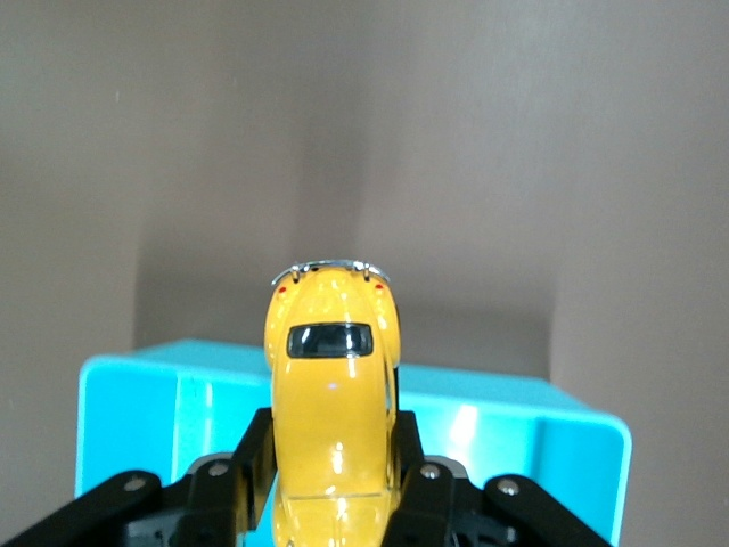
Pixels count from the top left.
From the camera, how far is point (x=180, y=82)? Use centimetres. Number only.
34.3
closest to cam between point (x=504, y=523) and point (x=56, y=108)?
point (x=504, y=523)
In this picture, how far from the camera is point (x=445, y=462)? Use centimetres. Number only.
15.5
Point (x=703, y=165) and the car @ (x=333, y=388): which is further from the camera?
point (x=703, y=165)
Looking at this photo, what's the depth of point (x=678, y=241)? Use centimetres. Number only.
32.8
